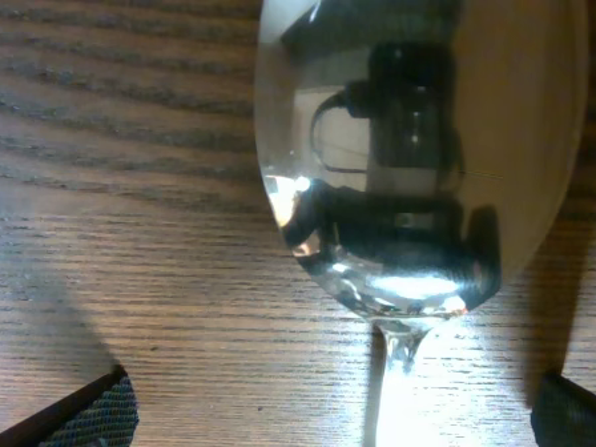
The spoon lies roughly 7 cm from the fingertips.
